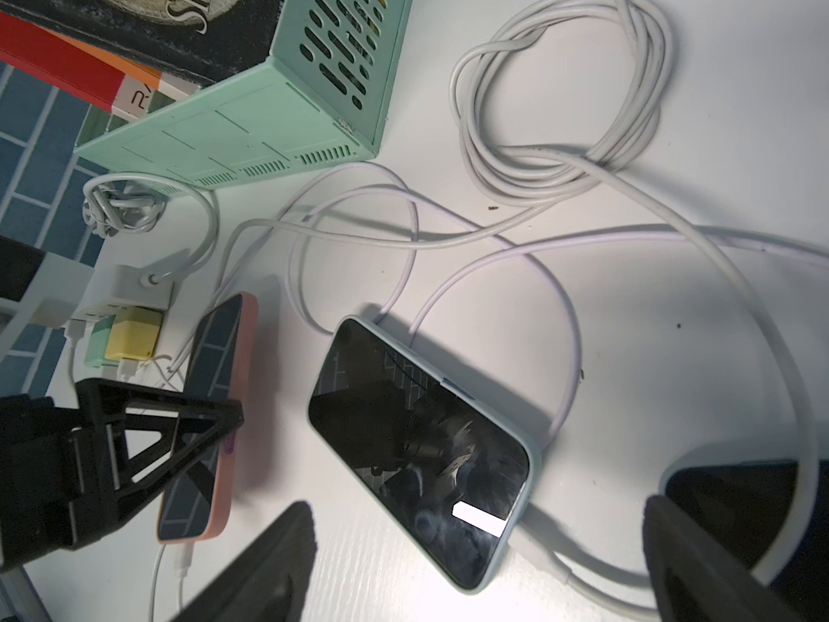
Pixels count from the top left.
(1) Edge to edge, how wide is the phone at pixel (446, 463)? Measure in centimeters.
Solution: Looks like 7.0 cm.
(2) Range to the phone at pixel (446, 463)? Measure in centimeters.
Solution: Looks like 18.5 cm.
